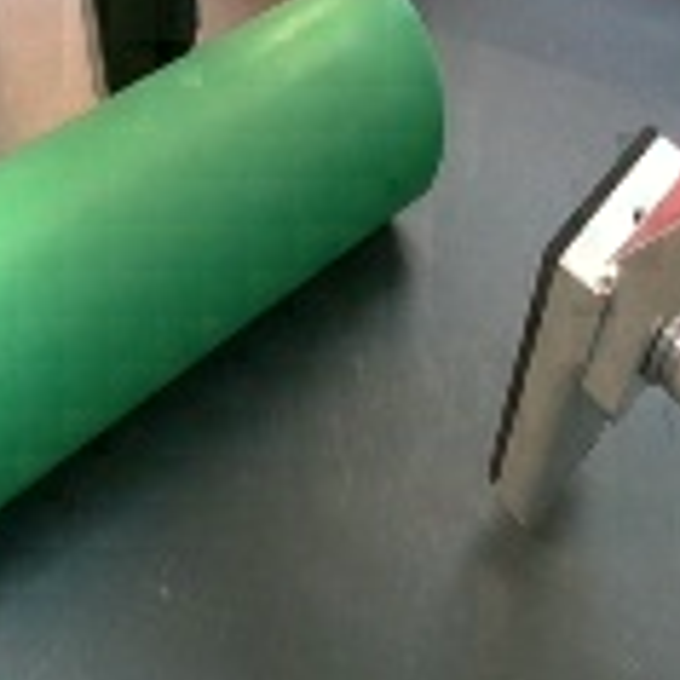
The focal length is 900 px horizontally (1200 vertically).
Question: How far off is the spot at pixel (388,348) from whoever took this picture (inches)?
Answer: 5.9

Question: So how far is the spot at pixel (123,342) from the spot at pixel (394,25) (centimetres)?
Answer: 5.8

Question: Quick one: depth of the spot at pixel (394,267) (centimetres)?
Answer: 16.0

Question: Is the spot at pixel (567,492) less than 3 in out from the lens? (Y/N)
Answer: N

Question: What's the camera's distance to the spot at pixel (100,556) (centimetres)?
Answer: 12.5

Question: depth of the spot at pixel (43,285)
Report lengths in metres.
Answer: 0.113

